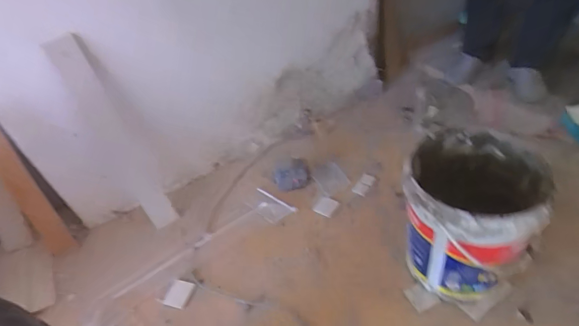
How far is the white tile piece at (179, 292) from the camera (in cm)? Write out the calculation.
Edges: (189, 281), (169, 307)
True size ≈ 10.0 cm
Size in pixels = √((189 - 169)² + (307 - 281)²) = 33 px
Focal length ≈ 370 px
Distance = focal length · true size / size in pixels = 370 · 10.0 / 33 = 112.1 cm
